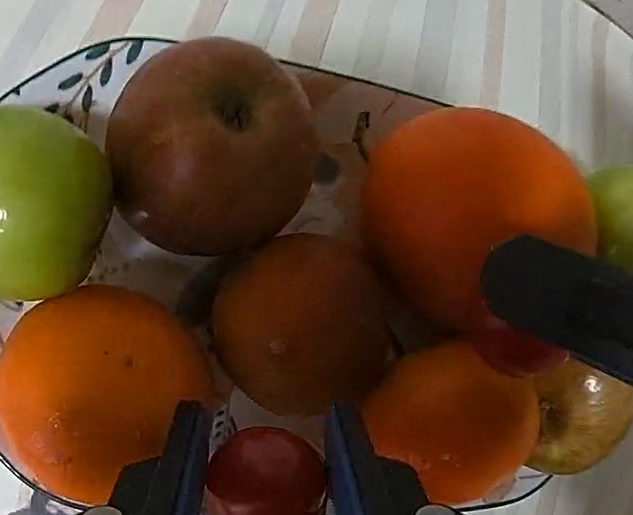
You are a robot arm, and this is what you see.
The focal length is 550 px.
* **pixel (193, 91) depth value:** 13 cm
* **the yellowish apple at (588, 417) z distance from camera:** 17 cm
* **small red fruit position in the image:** (265, 481)
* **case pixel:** not in view
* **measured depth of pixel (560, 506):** 24 cm
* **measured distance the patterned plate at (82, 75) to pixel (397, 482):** 16 cm
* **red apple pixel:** (212, 146)
